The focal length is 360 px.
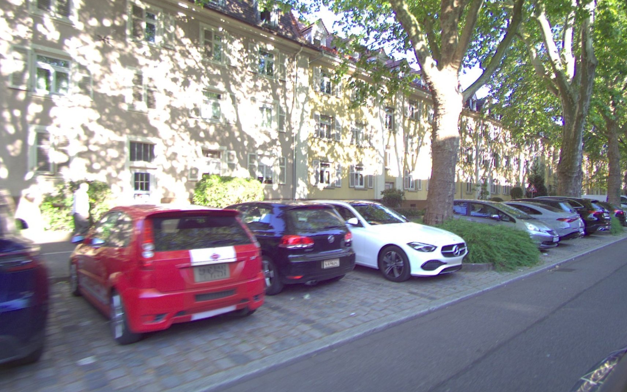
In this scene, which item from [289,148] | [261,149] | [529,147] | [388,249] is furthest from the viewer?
[529,147]

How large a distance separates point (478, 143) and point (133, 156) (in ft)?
113

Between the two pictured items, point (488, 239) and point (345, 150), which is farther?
point (345, 150)

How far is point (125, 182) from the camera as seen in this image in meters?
15.3

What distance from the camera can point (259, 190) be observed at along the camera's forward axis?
65.4ft

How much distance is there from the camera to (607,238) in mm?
14524

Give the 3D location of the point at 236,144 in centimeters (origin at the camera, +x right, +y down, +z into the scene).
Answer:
(-408, -259, 1895)

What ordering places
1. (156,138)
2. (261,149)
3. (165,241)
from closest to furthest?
(165,241) → (156,138) → (261,149)

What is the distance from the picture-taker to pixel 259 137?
65.6 feet

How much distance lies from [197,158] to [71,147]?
17.2 ft

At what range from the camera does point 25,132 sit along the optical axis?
13.0 m

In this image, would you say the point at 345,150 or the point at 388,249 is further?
the point at 345,150

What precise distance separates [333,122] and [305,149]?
134 inches

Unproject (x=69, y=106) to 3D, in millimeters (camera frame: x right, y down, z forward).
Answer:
(-9560, -3378, 13865)

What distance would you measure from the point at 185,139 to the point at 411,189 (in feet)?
64.4

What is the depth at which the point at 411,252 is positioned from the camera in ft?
21.5

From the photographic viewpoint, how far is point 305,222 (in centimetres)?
592

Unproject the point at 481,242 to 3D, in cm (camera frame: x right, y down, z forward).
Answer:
(376, 100, 833)

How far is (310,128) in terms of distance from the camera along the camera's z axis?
22.9 m

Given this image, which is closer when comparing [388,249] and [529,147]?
[388,249]

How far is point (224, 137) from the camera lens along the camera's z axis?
18514 millimetres

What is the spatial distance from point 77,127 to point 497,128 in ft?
139

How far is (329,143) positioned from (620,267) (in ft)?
56.4
